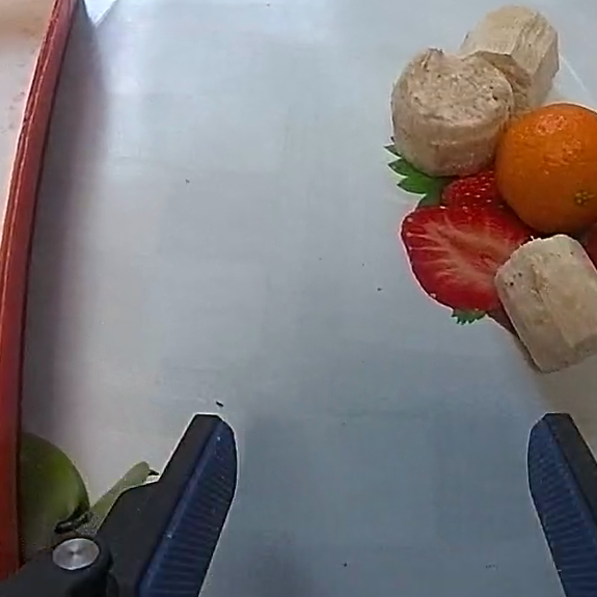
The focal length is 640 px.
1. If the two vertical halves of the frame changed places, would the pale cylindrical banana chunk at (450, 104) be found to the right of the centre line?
No.
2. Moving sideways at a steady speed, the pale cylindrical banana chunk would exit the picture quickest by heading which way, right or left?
Right.
